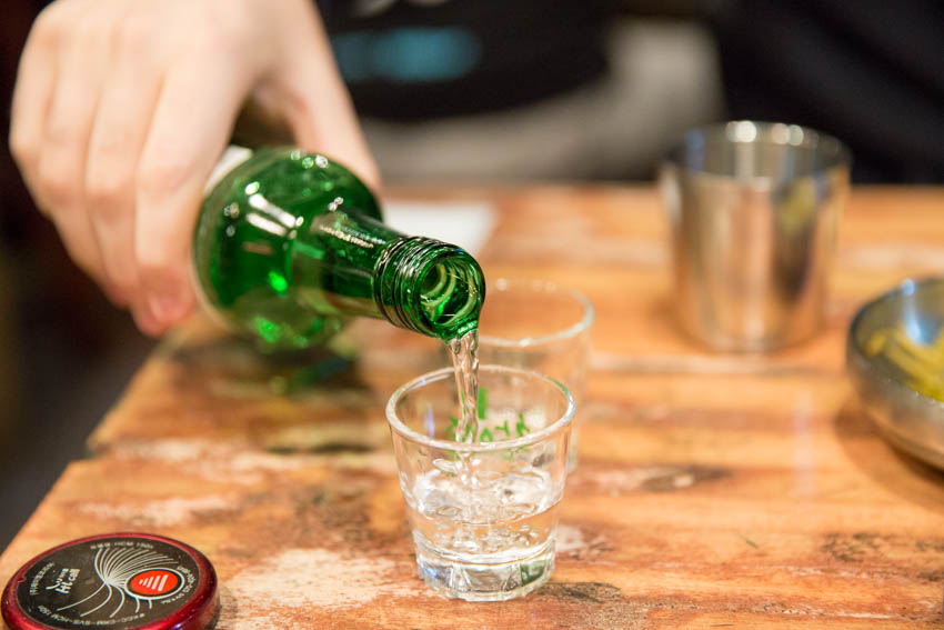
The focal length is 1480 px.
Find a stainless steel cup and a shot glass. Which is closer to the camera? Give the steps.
Stainless steel cup: pixel (753, 231), depth ~ 53.3 cm
Shot glass: pixel (482, 479), depth ~ 41.3 cm
Comparison: 41.3 < 53.3
Closer to the camera: shot glass
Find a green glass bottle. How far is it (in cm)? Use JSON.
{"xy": [320, 257], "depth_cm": 45.7}
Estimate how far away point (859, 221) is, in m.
0.670
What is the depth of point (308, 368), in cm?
54.2
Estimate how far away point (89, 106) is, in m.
0.502
